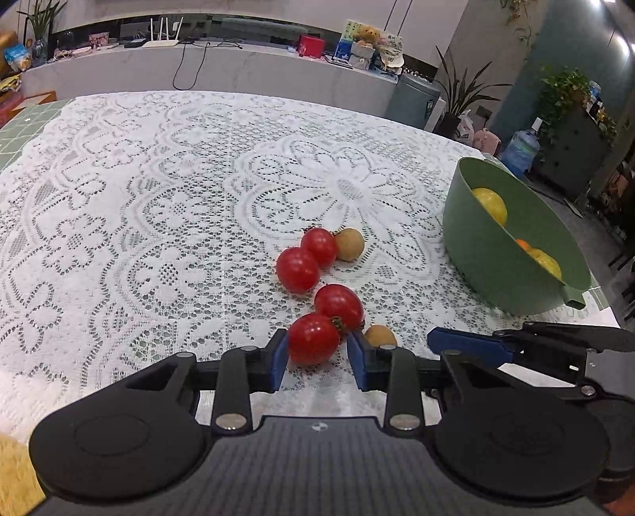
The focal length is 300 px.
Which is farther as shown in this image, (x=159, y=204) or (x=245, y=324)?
(x=159, y=204)

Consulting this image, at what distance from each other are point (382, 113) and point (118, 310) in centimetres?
185.6

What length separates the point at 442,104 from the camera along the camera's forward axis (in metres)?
1.62

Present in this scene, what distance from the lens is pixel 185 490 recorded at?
38 mm

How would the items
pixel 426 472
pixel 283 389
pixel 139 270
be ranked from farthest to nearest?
pixel 139 270
pixel 283 389
pixel 426 472

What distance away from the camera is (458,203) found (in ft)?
0.80

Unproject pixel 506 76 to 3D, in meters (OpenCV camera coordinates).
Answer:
(1.516, -1.534, 1.665)

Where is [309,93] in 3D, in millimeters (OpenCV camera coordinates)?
(-54, -983, 1490)

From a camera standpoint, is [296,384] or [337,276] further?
[337,276]

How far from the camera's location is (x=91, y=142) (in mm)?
266

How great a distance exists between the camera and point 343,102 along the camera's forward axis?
1561 mm

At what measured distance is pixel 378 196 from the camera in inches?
12.90

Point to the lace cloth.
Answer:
(158,198)

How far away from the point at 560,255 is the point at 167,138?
506mm

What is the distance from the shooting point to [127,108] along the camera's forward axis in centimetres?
33.8

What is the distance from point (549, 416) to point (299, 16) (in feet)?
6.48

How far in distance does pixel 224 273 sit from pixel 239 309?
32mm

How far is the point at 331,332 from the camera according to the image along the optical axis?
167 mm
